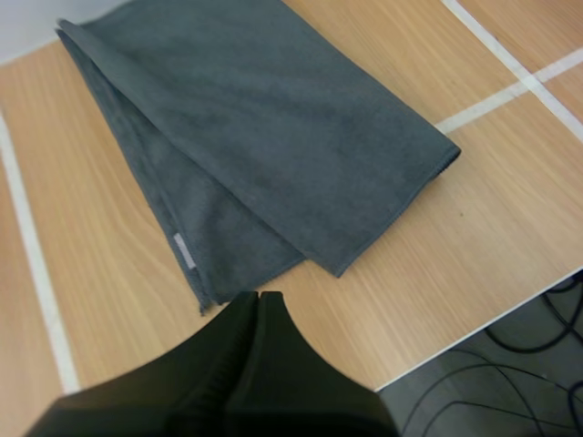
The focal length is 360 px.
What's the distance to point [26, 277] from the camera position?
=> Around 29.9 cm
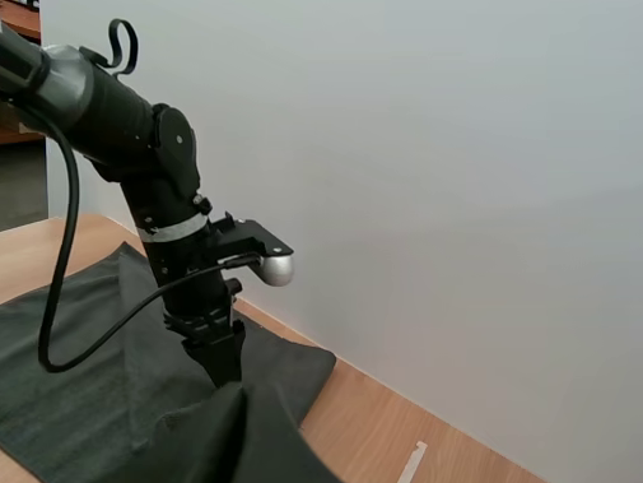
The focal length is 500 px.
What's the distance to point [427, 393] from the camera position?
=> Around 64.1 cm
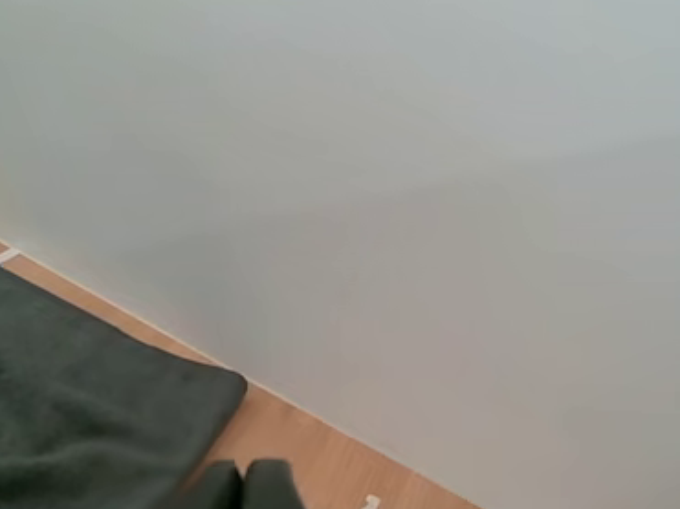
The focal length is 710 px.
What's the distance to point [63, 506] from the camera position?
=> Around 49.4 cm
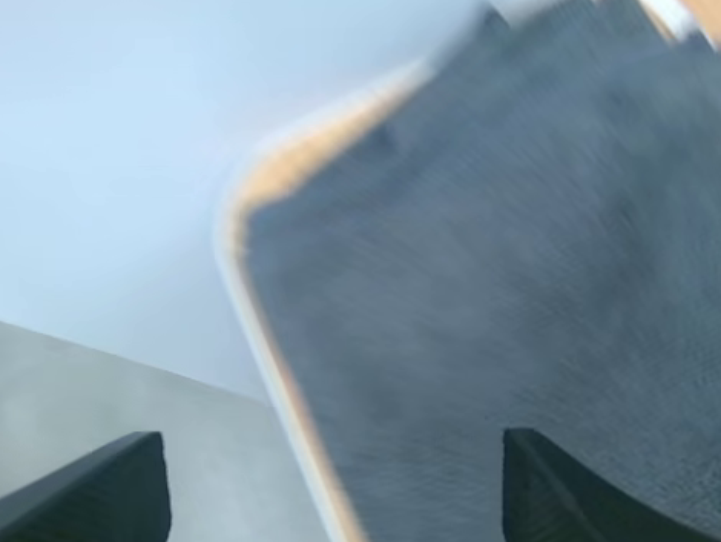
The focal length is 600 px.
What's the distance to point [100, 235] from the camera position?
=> Around 27.5 cm
